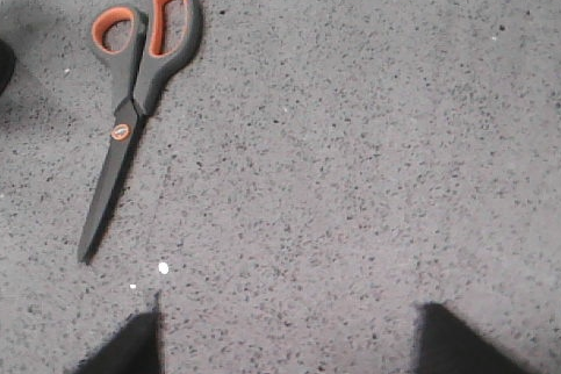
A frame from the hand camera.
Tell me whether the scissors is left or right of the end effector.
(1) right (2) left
(2) left
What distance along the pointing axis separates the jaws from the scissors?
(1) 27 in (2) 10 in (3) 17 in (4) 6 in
(2) 10 in
